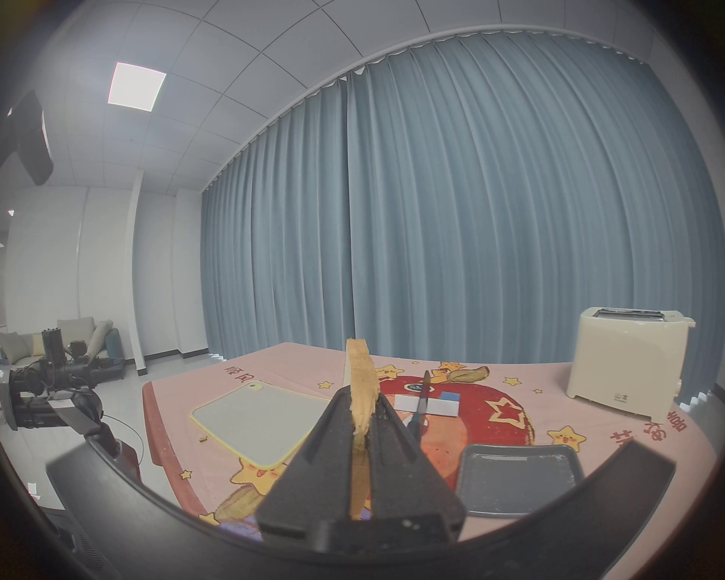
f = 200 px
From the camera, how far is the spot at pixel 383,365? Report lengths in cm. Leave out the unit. 53.9
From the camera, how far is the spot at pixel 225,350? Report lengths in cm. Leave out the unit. 234.1
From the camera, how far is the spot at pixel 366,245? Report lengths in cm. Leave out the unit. 117.4
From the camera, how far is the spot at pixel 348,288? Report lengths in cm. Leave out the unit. 123.3
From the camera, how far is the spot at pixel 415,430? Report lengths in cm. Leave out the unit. 20.1
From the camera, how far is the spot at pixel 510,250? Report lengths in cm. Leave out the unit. 79.8
